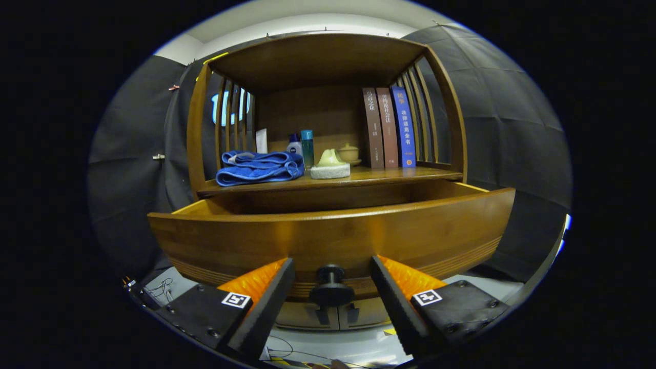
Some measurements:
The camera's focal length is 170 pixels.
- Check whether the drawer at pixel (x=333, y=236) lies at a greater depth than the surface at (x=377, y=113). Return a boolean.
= False
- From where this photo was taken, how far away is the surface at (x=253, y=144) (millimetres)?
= 516
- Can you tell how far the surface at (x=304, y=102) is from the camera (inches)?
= 21.2
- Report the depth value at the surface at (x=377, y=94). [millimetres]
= 387
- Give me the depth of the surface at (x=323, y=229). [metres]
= 0.134
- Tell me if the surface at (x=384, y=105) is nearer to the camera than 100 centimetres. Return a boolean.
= True
